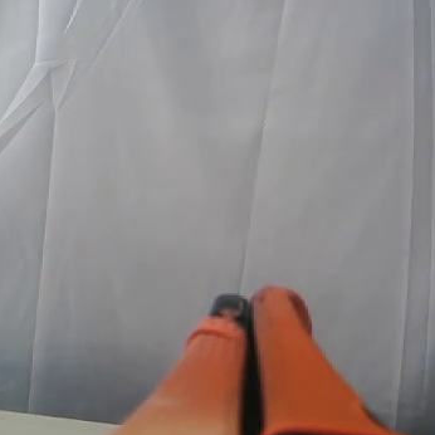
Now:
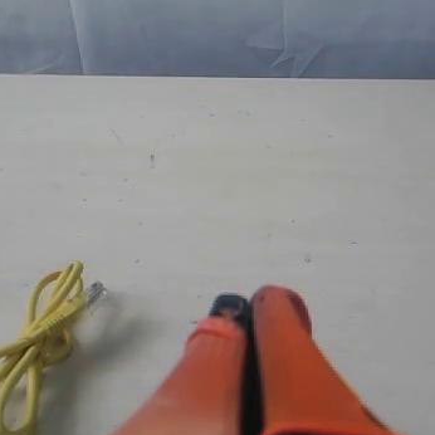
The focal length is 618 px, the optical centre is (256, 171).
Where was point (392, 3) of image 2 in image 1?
hidden
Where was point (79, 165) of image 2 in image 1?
out of view
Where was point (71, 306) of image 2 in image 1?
out of view
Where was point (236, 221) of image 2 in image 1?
out of view
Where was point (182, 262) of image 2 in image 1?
out of view
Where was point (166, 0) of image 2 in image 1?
[124, 344]
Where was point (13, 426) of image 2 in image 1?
out of view
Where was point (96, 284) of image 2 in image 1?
out of view
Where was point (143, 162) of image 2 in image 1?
out of view
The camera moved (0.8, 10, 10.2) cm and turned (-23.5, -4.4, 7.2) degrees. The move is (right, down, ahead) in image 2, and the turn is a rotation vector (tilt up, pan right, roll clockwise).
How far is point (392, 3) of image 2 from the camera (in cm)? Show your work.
In image 1: hidden, so can't triangulate
Estimated depth ≈ 71.6 cm
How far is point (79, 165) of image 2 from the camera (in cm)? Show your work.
In image 1: out of view, so can't triangulate
Estimated depth ≈ 52.6 cm
